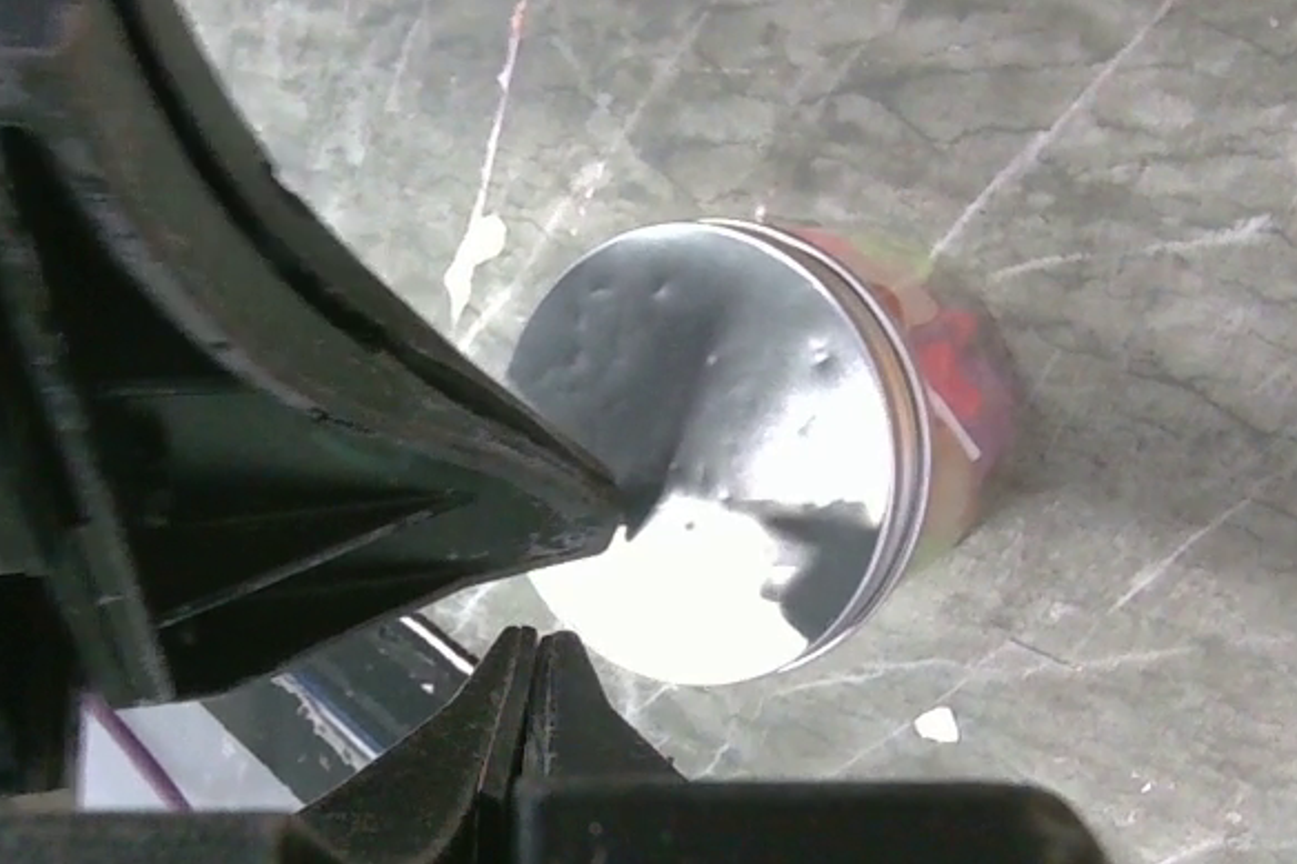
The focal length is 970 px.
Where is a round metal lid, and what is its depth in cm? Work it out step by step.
Pixel: (691, 358)
Opposite edges: (691, 223), (747, 677)
Span in pixels = √((747 − 691)² + (677 − 223)²) = 457 px
True span ≈ 7.8 cm
Depth = focal length × true span ÷ span in pixels = 970 × 7.8 ÷ 457 = 16.6 cm
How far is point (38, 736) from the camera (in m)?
0.12
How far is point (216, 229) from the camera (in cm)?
10.0
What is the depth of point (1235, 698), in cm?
18.6
